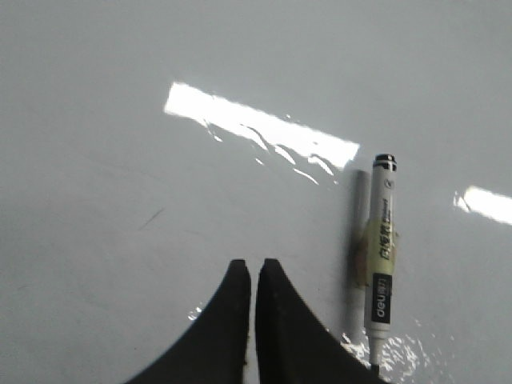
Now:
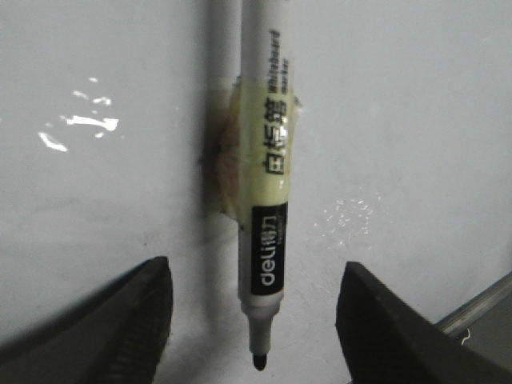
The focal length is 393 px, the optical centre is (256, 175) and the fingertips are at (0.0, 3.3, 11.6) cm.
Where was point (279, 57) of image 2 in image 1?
[387, 209]
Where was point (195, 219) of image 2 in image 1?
[342, 286]
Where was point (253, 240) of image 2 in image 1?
[373, 290]
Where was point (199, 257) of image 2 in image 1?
[343, 309]
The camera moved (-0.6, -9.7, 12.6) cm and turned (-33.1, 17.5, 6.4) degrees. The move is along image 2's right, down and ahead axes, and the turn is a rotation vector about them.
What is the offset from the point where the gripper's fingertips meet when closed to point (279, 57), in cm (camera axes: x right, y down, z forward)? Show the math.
Same point in image 1: (387, 209)
Lens distortion: small
With the camera's turn undone = (387, 209) rotated by (33.1, -17.5, -6.4) degrees = (257, -42)
Shift in y = -42 - 57 = -99 px
Pixels from centre = -42 - 175 = -217 px
Depth = (focal length * move down - pixels from centre * move ahead) / shift = (393 * (-9.7) - (-217) * 12.6) / (-99) = (-3812.1 - (-2734.2)) / (-99) = -1077.9 / (-99) = 10.9 cm
Right of the camera = (x - centre x) * depth / focal length = (279 - 256) * 10.9 / 393 = 0.6 cm
Down from the camera = (y - centre y) * depth / focal length = (57 - 175) * 10.9 / 393 = -3.3 cm
Offset = (right, down, depth) - fingertips = (0.6, -3.3, 10.9) - (0.0, 3.3, 11.6) = (0.6, -6.6, -0.7) cm
Between the fingers? no
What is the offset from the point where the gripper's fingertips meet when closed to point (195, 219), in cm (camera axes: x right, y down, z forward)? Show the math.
Same point in image 1: (342, 286)
Lens distortion: small
With the camera's turn undone = (342, 286) rotated by (33.1, -17.5, -6.4) degrees = (216, 48)
Shift in y = 48 - 219 = -171 px
Pixels from centre = 48 - 175 = -127 px
Depth = (focal length * move down - pixels from centre * move ahead) / shift = (393 * (-9.7) - (-127) * 12.6) / (-171) = (-3812.1 - (-1600.2)) / (-171) = -2211.9 / (-171) = 12.9 cm
Right of the camera = (x - centre x) * depth / focal length = (195 - 256) * 12.9 / 393 = -2.0 cm
Down from the camera = (y - centre y) * depth / focal length = (219 - 175) * 12.9 / 393 = 1.4 cm
Offset = (right, down, depth) - fingertips = (-2.0, 1.4, 12.9) - (0.0, 3.3, 11.6) = (-2.0, -1.9, 1.3) cm
Between the fingers? no
